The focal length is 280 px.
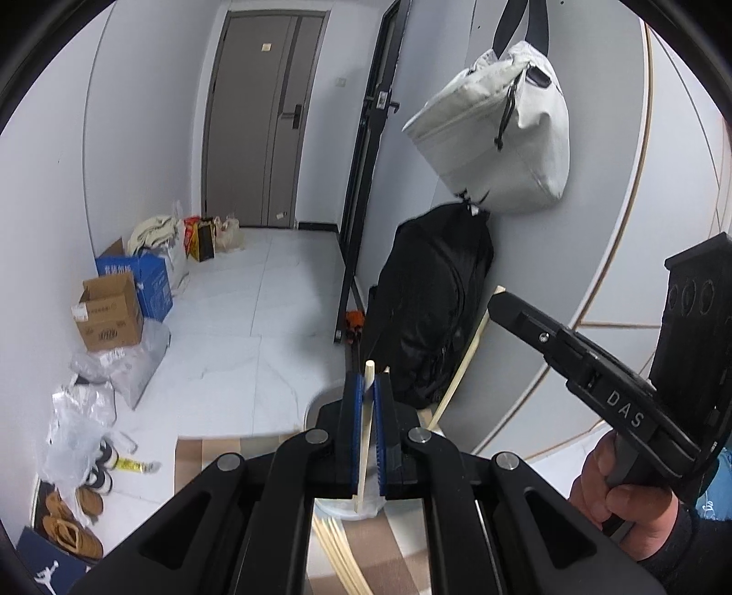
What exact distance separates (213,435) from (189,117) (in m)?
2.146

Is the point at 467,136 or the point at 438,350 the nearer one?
the point at 467,136

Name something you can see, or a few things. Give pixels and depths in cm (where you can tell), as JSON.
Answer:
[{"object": "wooden chopstick", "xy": [365, 426]}, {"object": "grey door", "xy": [261, 119], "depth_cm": 173.4}, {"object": "grey bag", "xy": [499, 137], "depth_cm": 23.7}, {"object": "clear divided utensil holder", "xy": [348, 508]}, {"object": "checked mat", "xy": [192, 462], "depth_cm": 31.8}, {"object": "black backpack", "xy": [435, 302], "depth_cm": 44.5}]

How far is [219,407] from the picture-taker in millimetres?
844

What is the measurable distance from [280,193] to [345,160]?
60.3 centimetres

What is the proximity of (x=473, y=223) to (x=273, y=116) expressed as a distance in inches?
82.47

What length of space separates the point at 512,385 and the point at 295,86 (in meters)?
2.367

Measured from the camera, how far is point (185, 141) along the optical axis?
1501 millimetres

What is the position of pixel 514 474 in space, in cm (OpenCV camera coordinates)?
(3.9, 4.2, 5.7)

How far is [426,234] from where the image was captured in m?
0.471

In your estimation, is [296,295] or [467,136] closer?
[467,136]

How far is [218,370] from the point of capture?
97.3 cm

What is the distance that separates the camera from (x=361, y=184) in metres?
0.841

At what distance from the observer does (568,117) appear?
24.8cm

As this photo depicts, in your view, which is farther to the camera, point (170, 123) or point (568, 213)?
point (170, 123)

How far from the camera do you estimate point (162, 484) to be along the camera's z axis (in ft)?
1.796

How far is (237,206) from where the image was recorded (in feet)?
7.002

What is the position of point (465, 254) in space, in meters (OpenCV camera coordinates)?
(0.166, -0.095, 0.438)
